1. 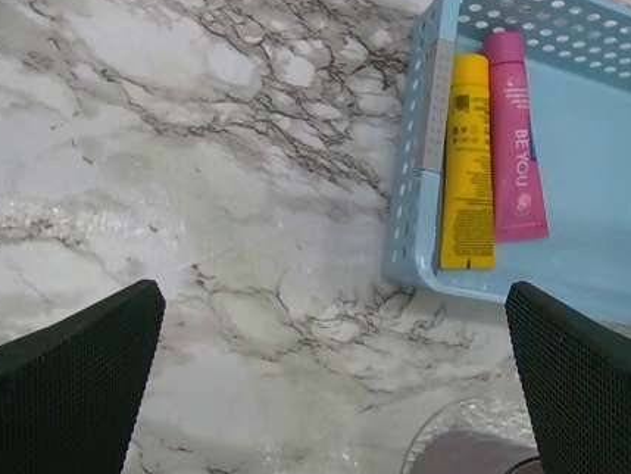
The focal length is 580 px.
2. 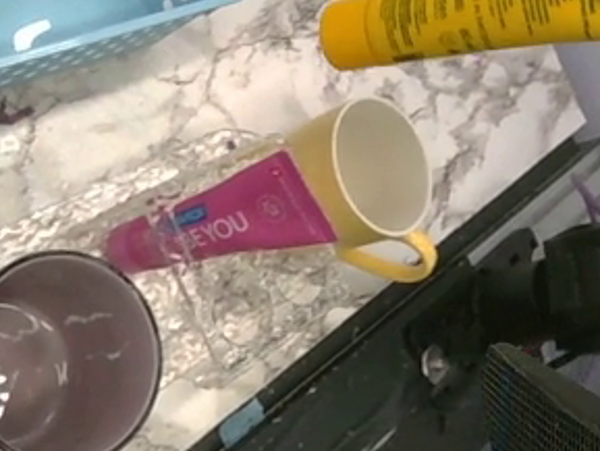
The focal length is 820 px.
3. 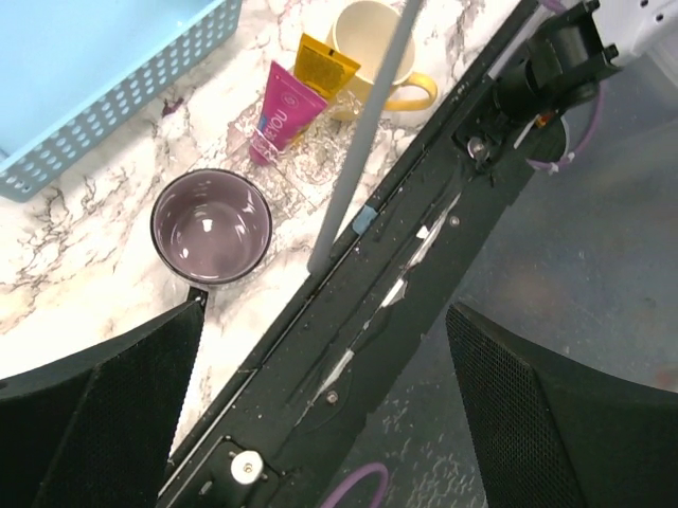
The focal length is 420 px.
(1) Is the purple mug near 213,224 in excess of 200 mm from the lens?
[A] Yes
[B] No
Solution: [A] Yes
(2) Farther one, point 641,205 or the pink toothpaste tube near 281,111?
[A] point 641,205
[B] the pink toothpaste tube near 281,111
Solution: [A] point 641,205
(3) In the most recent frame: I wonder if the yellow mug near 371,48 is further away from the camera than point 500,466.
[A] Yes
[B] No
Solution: [A] Yes
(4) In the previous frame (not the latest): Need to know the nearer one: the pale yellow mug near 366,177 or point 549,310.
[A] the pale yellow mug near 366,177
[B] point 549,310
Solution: [A] the pale yellow mug near 366,177
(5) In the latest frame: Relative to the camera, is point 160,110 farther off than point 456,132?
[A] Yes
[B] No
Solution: [B] No
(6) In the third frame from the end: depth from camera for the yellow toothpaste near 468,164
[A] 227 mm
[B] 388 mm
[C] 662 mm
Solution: [B] 388 mm
